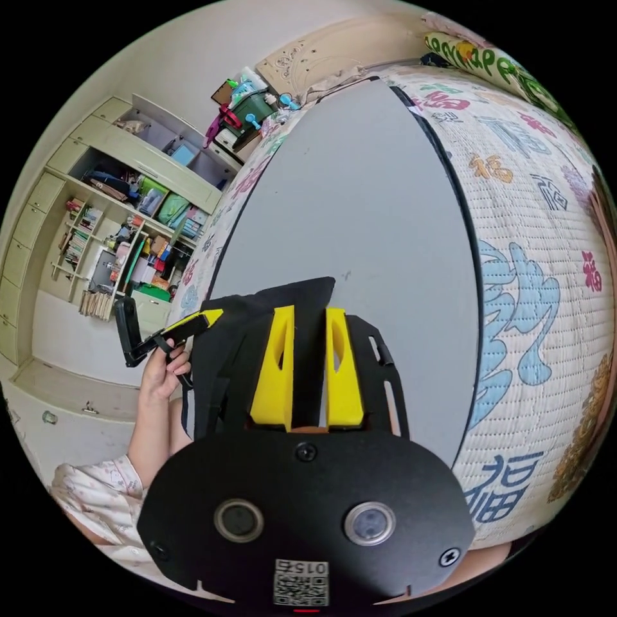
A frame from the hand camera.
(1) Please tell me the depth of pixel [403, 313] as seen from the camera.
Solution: 16.5 cm.
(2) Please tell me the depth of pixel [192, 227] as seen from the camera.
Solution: 223.1 cm.
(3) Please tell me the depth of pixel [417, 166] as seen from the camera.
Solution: 19.2 cm.
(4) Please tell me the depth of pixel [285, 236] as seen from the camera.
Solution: 31.8 cm.
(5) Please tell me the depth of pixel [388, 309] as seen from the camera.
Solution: 17.5 cm.
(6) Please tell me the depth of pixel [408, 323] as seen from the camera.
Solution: 15.9 cm.
